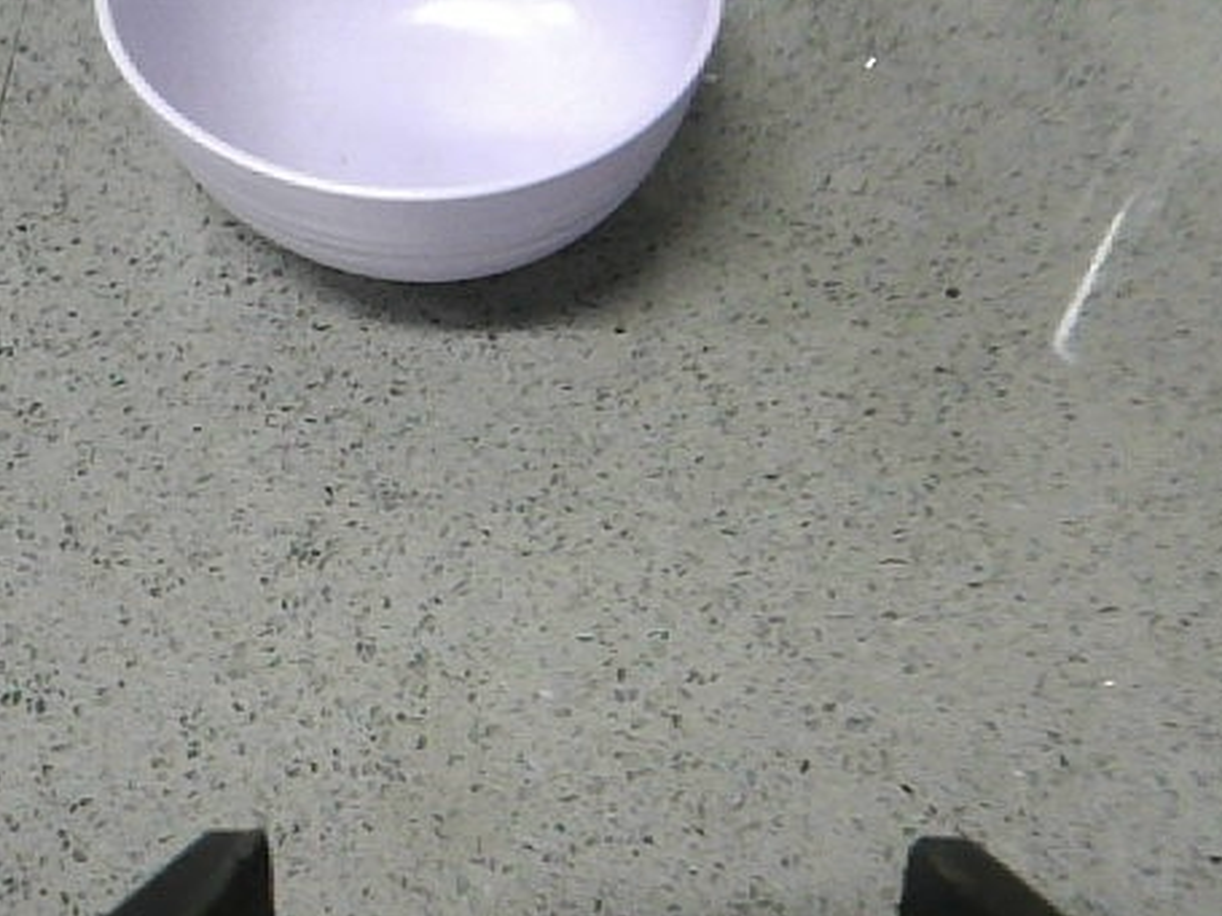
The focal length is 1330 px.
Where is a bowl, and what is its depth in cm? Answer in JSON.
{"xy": [401, 138], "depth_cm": 33.3}
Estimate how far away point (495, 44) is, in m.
0.340
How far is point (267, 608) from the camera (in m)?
0.280
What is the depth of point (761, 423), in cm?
30.9
